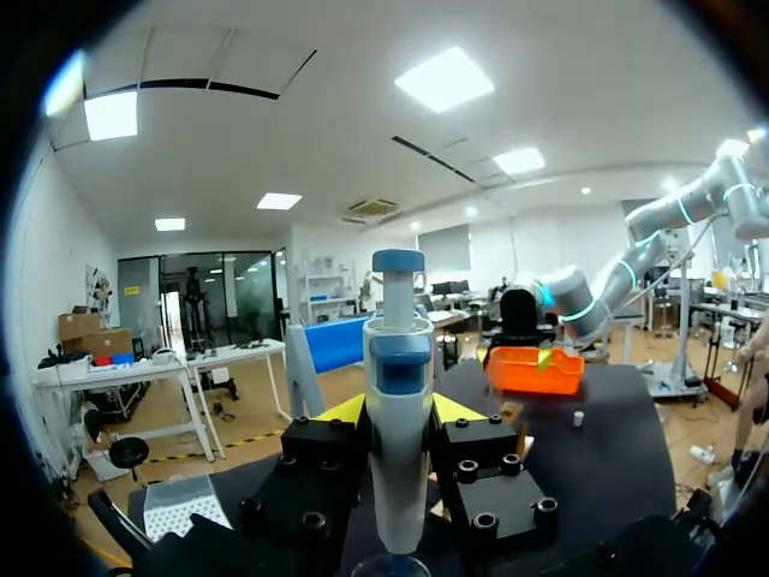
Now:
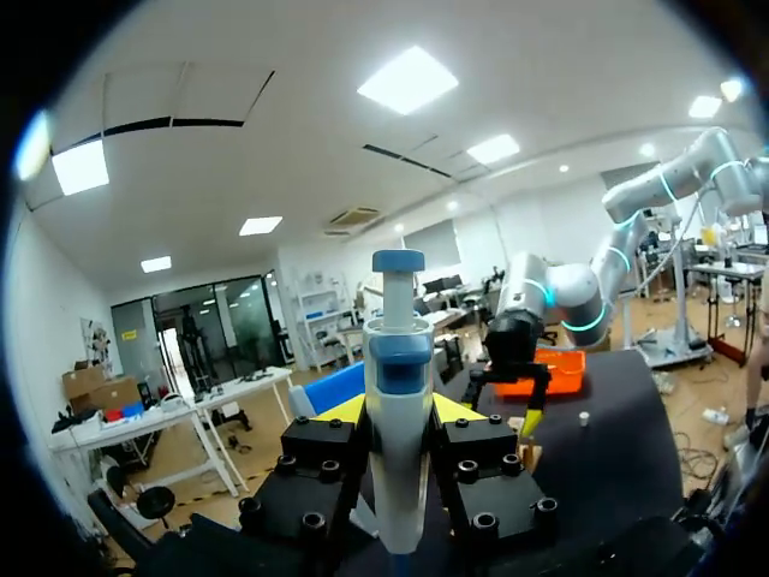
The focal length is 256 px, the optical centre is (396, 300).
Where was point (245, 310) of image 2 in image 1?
[251, 284]
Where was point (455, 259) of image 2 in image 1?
[466, 264]
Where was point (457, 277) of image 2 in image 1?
[465, 282]
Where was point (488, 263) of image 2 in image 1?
[498, 273]
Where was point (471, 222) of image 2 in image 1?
[487, 231]
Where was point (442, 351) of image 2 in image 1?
[441, 351]
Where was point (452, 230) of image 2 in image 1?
[467, 235]
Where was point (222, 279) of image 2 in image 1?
[233, 249]
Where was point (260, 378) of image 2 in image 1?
[255, 346]
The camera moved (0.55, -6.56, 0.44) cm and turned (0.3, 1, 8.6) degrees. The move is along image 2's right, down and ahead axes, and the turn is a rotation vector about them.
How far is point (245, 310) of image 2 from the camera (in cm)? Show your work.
Match in image 1: (251, 284)
Lens distortion: too large to triangulate
Depth by eye: about 519.5 cm
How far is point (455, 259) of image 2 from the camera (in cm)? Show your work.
Match in image 1: (466, 264)
Lens distortion: small
Without the rotation = (466, 264) rotated by (-0.3, -1, -8.6) degrees = (455, 256)
Parallax in y = 256 - 259 = -3 px, too small to triangulate
Depth by eye: about 576.9 cm
